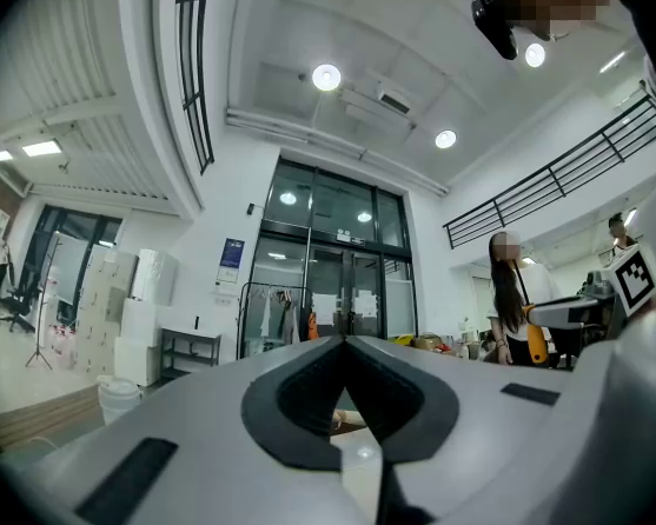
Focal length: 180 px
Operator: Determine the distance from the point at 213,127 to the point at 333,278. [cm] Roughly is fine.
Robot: 371
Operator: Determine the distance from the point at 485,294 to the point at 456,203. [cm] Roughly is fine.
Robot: 316
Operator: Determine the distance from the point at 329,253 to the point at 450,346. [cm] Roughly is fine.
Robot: 316
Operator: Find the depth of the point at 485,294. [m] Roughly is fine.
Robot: 4.49
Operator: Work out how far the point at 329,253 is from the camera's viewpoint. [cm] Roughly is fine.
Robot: 346
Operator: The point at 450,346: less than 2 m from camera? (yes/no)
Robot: No.
